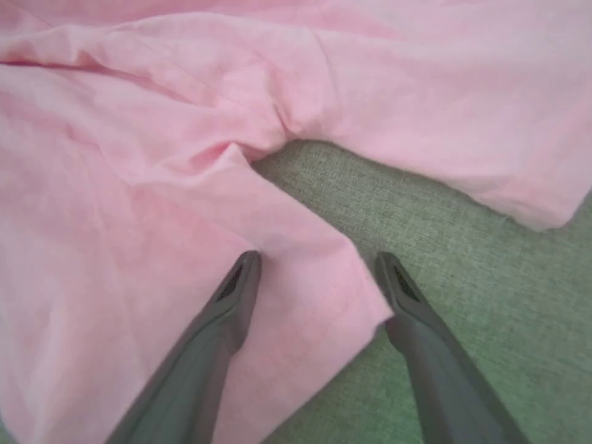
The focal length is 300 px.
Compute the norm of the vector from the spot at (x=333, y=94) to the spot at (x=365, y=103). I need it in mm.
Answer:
12 millimetres
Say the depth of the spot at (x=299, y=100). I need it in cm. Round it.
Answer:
12 centimetres
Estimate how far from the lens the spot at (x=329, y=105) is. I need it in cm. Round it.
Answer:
11 centimetres
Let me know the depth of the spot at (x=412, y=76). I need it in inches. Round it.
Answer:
5 inches
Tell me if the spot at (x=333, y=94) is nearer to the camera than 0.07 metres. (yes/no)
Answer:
no
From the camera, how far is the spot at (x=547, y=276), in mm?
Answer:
90 millimetres
